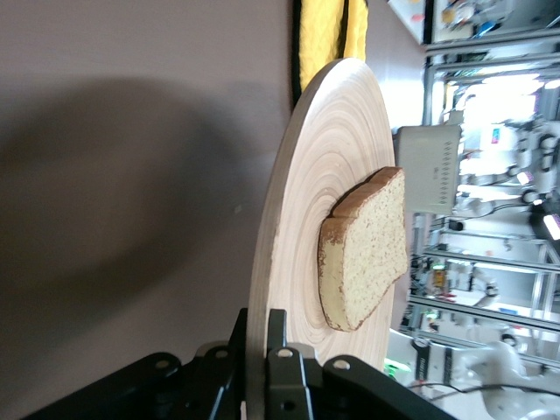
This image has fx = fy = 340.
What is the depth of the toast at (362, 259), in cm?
28.5
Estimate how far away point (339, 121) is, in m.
0.226
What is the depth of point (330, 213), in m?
0.258
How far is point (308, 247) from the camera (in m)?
0.227
